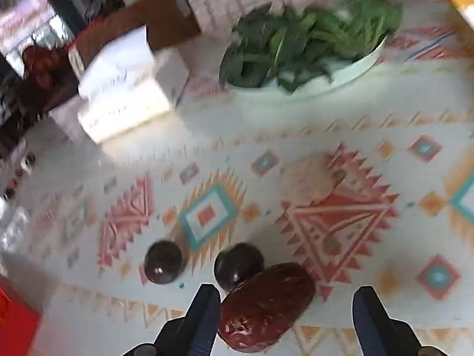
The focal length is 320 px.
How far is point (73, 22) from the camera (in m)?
4.107
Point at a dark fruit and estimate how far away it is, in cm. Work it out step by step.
Position in the image: (239, 262)
Edge pixels: (215, 277), (259, 251)
Span in pixels = √((259 − 215)² + (277 − 251)²) = 51 px
Physical span ≈ 2.6 cm
Distance from the camera = focal length × physical span / span in pixels = 320 × 2.6 / 51 = 16.3 cm
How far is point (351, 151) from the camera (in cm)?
20.6
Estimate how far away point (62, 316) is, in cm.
20.8
